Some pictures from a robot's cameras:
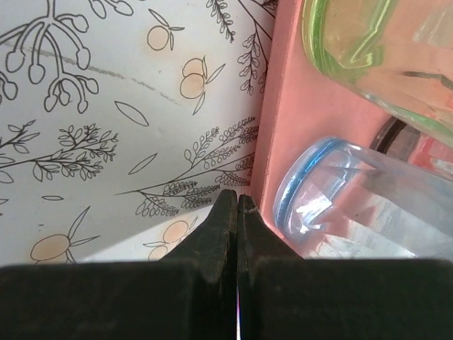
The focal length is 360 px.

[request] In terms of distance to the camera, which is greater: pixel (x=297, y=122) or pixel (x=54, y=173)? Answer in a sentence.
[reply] When pixel (x=297, y=122) and pixel (x=54, y=173) are compared by camera distance, the farther is pixel (x=297, y=122).
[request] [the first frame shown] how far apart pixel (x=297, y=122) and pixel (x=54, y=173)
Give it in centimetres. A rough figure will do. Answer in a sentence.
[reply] From pixel (x=297, y=122) to pixel (x=54, y=173) it is 10cm.
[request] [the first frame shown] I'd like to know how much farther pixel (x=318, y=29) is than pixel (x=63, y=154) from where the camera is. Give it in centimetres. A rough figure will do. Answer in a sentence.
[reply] The depth of pixel (x=318, y=29) exceeds that of pixel (x=63, y=154) by 3cm.
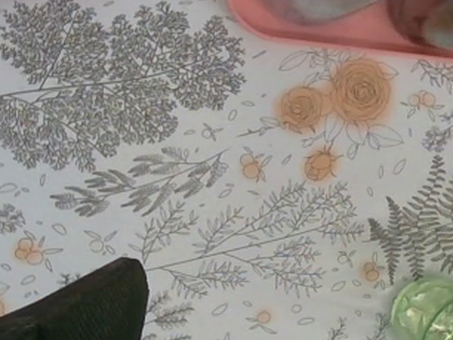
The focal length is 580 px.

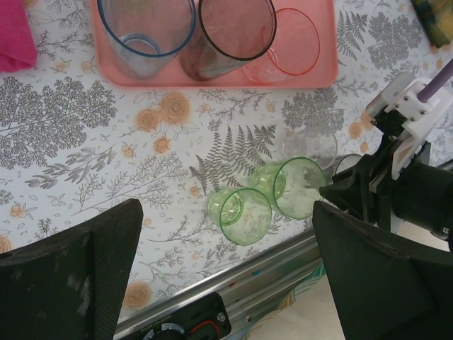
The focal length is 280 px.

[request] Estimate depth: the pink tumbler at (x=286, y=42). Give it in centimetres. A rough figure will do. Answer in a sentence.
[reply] The pink tumbler at (x=286, y=42) sits 45cm from the camera.
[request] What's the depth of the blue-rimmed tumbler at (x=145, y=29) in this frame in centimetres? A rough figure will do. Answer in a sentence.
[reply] The blue-rimmed tumbler at (x=145, y=29) sits 35cm from the camera.
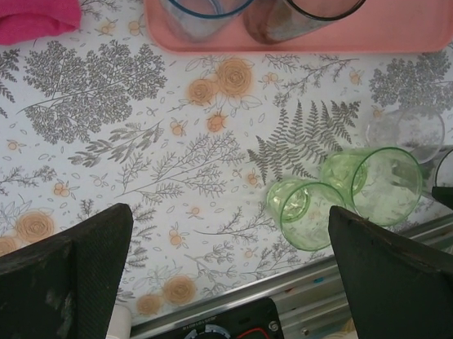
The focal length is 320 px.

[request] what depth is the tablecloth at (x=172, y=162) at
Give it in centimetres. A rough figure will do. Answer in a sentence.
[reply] Measured from the camera, the tablecloth at (x=172, y=162) is 37cm away.
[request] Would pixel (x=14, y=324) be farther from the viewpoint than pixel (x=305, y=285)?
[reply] No.
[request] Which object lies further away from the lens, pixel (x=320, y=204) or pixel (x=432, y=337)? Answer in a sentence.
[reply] Comparing how far pixel (x=320, y=204) and pixel (x=432, y=337) are from the camera, the farther is pixel (x=320, y=204).
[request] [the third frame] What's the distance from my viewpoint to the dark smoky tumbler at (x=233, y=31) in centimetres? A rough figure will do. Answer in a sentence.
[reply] The dark smoky tumbler at (x=233, y=31) has a depth from the camera of 33cm.
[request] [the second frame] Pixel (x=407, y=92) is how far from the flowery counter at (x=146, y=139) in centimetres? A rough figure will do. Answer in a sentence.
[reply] The Euclidean distance from the flowery counter at (x=146, y=139) to pixel (x=407, y=92) measures 18cm.
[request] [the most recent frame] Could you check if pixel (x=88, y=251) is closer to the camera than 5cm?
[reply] No.
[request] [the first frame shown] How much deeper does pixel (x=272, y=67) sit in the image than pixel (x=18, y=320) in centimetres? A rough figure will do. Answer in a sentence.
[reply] Pixel (x=272, y=67) sits deeper in the scene than pixel (x=18, y=320), by 10cm.
